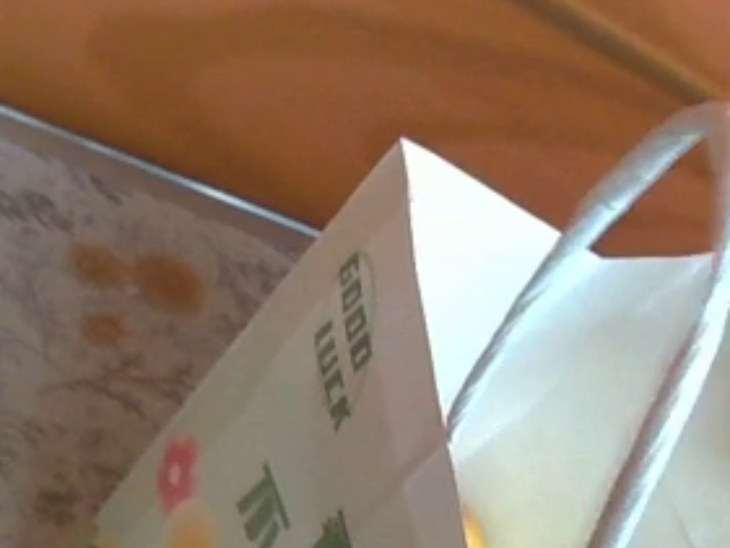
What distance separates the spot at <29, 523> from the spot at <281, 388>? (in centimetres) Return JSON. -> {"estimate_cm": 22.7}
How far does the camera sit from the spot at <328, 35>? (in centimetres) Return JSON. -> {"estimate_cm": 56.7}
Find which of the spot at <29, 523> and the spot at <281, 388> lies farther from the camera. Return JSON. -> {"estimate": "spot at <29, 523>"}
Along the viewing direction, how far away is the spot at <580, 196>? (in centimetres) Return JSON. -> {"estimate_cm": 67.6}
